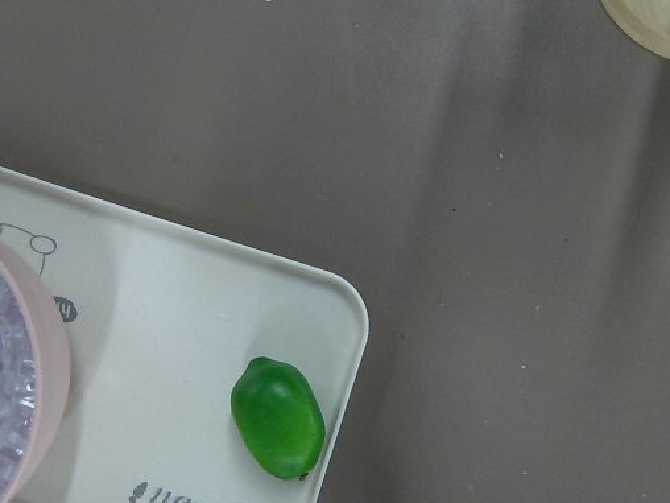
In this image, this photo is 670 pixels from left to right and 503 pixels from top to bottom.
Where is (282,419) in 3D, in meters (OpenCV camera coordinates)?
(-0.030, 0.095, 0.345)

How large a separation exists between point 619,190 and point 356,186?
0.524ft

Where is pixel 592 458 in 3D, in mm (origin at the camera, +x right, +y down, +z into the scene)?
(156, 125, 372)

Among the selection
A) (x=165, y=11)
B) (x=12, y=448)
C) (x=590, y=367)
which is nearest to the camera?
(x=12, y=448)

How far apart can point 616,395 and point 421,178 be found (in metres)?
0.176

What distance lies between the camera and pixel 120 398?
39.9 centimetres

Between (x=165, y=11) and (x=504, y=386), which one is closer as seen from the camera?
(x=504, y=386)

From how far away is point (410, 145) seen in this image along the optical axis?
15.30 inches

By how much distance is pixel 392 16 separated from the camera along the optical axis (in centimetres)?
39.2

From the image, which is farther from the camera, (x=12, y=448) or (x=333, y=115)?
(x=333, y=115)

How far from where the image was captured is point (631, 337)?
0.372 meters

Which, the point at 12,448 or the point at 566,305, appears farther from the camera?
the point at 566,305

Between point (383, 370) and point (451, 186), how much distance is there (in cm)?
12.3

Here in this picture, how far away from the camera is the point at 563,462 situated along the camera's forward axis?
1.225 ft

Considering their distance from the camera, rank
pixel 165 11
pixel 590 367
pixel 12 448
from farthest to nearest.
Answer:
pixel 165 11, pixel 590 367, pixel 12 448

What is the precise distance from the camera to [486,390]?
379 millimetres

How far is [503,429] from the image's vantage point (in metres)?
0.377

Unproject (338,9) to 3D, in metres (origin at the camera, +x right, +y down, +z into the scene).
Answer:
(0.002, -0.157, 0.396)

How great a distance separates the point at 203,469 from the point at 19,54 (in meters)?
0.308

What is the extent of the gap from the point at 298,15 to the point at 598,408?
1.017 feet

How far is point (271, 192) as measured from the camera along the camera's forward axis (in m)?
0.396

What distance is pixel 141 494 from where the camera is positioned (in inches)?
15.55

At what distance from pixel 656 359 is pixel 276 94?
28.7 cm
